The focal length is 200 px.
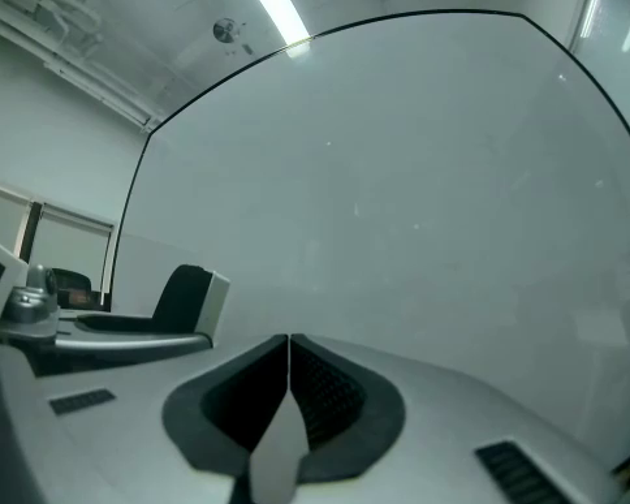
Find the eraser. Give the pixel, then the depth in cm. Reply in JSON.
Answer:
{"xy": [188, 296], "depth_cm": 12.8}

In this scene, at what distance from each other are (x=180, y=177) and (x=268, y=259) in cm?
29.4

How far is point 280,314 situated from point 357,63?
40.2 centimetres

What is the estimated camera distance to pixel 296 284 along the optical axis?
0.210 m

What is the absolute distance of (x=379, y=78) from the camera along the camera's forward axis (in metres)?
0.230

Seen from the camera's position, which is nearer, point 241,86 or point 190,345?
point 190,345

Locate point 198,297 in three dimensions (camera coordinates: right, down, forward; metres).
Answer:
(-0.085, 0.035, 0.128)

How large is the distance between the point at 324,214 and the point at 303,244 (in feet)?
0.133

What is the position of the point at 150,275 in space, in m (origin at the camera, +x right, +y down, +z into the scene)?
(-0.317, 0.052, 0.303)

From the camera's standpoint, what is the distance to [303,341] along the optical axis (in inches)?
3.76

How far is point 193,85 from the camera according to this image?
1.597 meters

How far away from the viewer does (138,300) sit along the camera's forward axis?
1.004 feet

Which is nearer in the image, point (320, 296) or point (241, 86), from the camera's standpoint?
point (320, 296)

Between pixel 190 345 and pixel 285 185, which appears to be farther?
pixel 285 185

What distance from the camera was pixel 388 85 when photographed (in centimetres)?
22.3

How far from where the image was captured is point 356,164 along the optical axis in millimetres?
216

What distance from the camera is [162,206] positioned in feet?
1.089

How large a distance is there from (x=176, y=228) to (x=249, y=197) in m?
0.167
